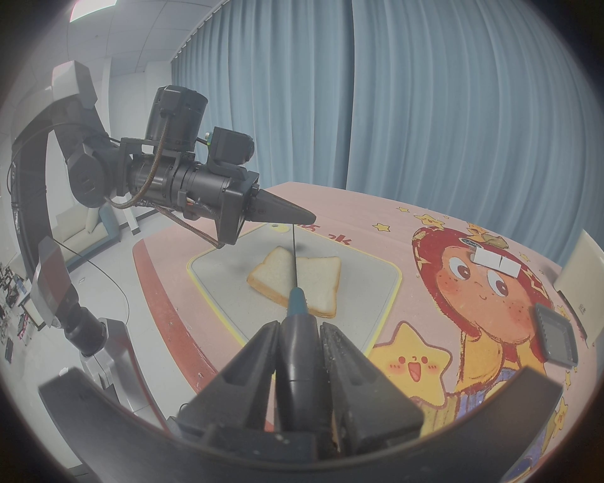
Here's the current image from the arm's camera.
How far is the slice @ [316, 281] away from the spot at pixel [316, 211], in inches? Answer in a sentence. The direct distance between the slice @ [316, 281] and the spot at pixel [316, 211] works out to 9.3 inches.
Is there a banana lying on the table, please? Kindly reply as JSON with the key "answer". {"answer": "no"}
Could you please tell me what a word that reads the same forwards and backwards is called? It is called a palindrome.
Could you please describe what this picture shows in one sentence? A gripper holds a knife-like tool with a thin blade over sliced bread on a board, while another robot arm reaches in from the left above a table with a colourful cartoon cover, in front of a curtain.
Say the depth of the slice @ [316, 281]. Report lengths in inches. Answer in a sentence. The distance between the lens and the slice @ [316, 281] is 7.0 inches.
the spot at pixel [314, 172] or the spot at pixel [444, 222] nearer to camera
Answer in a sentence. Between the spot at pixel [314, 172] and the spot at pixel [444, 222], the one that comes first in depth is the spot at pixel [444, 222].
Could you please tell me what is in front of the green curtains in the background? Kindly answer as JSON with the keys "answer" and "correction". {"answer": "A table with a pink cartoon-patterned cover and a robot arm", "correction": "The curtains are blue-grey rather than green."}
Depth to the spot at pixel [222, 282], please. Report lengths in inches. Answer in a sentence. The spot at pixel [222, 282] is at a depth of 7.5 inches.
